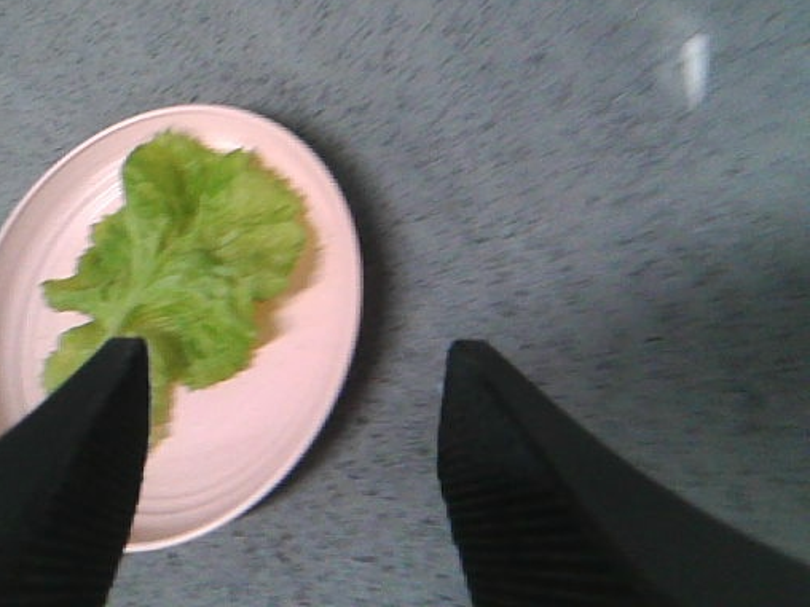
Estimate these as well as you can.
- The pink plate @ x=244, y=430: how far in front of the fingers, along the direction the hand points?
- 17.1 centimeters.
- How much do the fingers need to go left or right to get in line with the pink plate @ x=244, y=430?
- Something like 2.1 centimeters to the left.
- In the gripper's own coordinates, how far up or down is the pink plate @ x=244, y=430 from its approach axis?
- Move 13.6 centimeters down.
